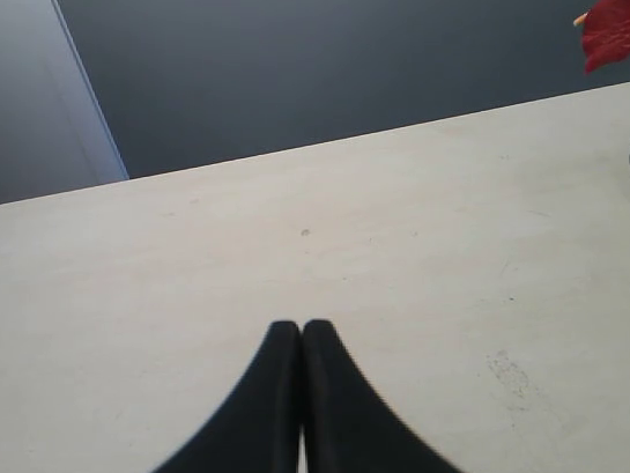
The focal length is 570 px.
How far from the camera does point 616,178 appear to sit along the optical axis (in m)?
0.519

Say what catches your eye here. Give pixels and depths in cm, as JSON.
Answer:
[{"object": "bloom", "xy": [624, 19], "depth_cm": 44.1}]

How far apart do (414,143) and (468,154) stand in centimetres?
7.0

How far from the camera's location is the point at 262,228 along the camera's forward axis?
55.4 centimetres

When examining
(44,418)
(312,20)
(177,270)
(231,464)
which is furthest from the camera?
(312,20)

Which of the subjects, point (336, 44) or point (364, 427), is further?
point (336, 44)

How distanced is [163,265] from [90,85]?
61.5 centimetres

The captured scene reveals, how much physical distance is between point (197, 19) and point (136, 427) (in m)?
0.766

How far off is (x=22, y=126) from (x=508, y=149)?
2.777 ft

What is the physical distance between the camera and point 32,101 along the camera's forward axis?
3.266 ft

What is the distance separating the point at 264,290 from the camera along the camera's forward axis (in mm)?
469

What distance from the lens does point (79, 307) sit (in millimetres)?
500

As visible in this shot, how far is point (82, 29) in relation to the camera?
3.091ft

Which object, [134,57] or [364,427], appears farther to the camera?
[134,57]

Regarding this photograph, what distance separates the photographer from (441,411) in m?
0.339

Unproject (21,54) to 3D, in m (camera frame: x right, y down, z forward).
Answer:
(-0.502, -0.310, 0.952)

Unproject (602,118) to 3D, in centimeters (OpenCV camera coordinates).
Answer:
(30.8, -12.7, 62.4)

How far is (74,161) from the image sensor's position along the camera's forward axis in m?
1.066
